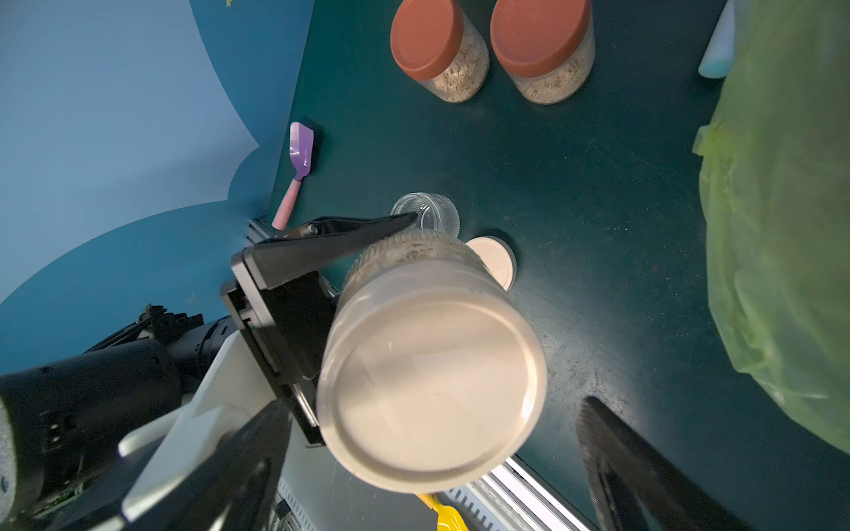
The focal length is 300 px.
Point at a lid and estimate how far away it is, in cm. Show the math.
Location: (538, 30)
Edges: (491, 38), (582, 38)
Size in pixels = 582 − 491 = 91 px
Physical size ≈ 7.6 cm
Depth = focal length × physical size / size in pixels = 300 × 7.6 / 91 = 25.1 cm
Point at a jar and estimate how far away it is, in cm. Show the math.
Location: (441, 54)
Edges: (405, 72), (472, 23)
Size in pixels = √((472 − 405)² + (72 − 23)²) = 83 px
Physical size ≈ 8.6 cm
Depth = focal length × physical size / size in pixels = 300 × 8.6 / 83 = 31.1 cm
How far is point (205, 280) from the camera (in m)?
0.712
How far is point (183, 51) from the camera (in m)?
0.479
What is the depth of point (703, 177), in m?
0.172
